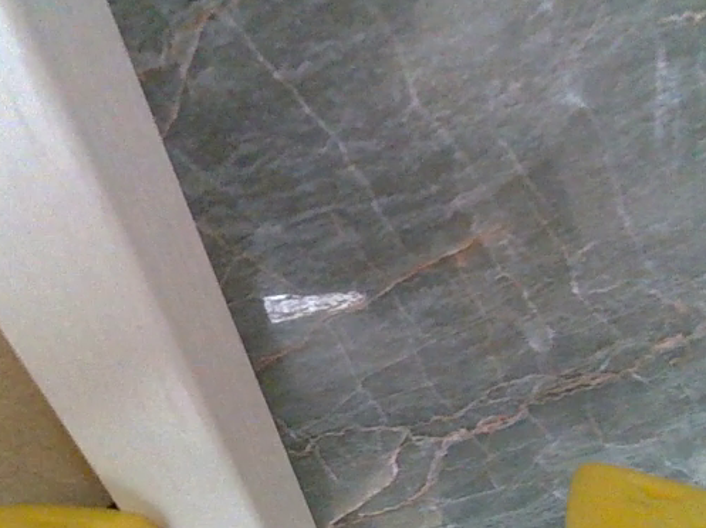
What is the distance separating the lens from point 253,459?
86 mm

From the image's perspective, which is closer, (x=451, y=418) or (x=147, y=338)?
(x=147, y=338)

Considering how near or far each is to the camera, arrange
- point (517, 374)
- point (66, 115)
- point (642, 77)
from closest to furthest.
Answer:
point (66, 115), point (642, 77), point (517, 374)

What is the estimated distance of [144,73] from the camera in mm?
73

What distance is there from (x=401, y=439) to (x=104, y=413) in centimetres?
5.8

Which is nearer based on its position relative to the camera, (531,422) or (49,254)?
(49,254)

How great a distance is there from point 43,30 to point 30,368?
42mm

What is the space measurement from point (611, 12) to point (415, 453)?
83 millimetres

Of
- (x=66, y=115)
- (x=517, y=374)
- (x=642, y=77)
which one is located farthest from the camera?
(x=517, y=374)

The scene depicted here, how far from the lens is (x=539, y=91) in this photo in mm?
79

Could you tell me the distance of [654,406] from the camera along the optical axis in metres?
0.110

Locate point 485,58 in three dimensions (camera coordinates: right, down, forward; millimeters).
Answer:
(18, -28, 76)

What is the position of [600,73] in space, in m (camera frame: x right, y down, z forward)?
(0.034, -0.026, 0.079)

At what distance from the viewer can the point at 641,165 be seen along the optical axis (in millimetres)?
86

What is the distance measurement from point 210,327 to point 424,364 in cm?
4.0

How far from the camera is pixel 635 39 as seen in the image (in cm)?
7.7

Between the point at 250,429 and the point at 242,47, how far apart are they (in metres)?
0.057

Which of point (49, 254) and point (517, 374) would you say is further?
point (517, 374)

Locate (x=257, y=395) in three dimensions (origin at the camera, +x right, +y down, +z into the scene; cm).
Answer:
(-1.6, 2.2, 9.3)

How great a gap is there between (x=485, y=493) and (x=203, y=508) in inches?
2.54

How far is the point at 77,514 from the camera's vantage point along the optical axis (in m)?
0.080

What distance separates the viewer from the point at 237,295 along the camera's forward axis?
9.1 cm

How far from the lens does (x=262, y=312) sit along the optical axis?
0.304 feet
